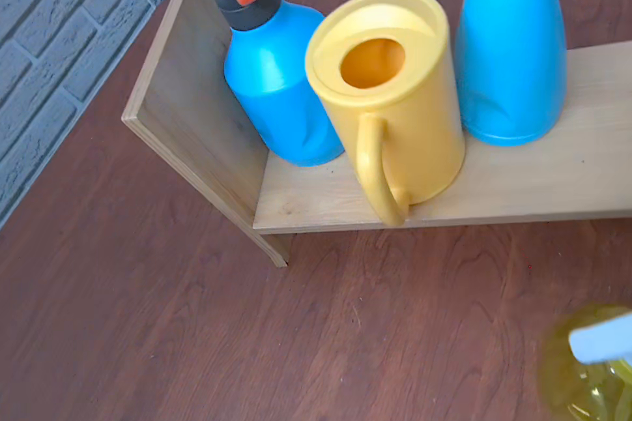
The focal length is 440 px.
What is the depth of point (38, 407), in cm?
46.7
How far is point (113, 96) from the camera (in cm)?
70.2
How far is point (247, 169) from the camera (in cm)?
38.9
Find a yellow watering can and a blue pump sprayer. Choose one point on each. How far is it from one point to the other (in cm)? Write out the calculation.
Yellow watering can: at (379, 48), depth: about 28.8 cm
Blue pump sprayer: at (509, 42), depth: about 28.2 cm
Difference in the image plane: about 8.4 cm
Depth difference = 28.8 - 28.2 = 0.6 cm
Distance = sqrt(difference in the image plane^2 + depth difference^2) = sqrt(8.4^2 + 0.6^2) = 8.4 cm
